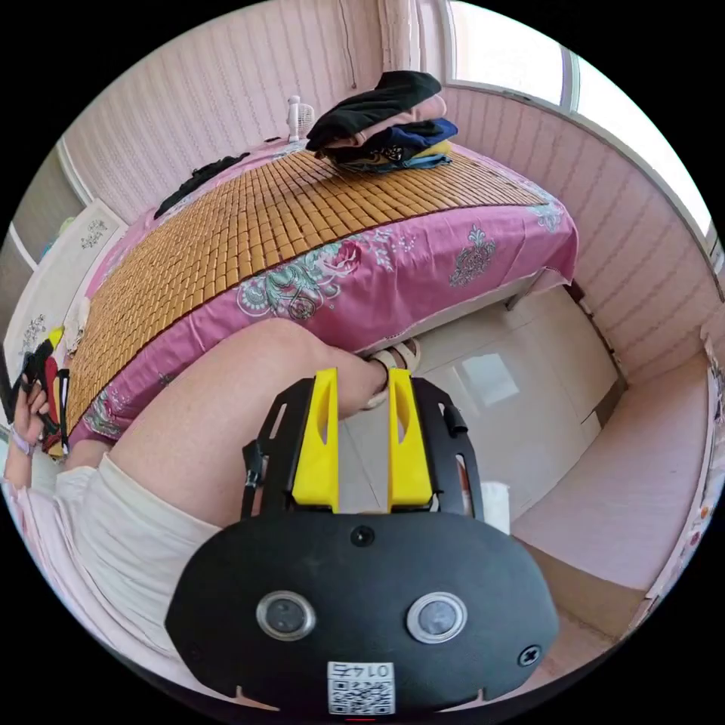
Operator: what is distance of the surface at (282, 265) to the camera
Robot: Roughly 32.4 cm.
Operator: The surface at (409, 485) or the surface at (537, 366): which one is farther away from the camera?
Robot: The surface at (537, 366).
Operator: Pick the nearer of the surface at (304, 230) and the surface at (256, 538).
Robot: The surface at (256, 538).
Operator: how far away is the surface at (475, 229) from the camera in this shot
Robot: Roughly 35.1 cm.
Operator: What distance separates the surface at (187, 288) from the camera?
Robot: Roughly 33.5 cm.
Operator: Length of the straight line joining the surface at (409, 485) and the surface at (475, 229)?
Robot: Roughly 49.4 cm.
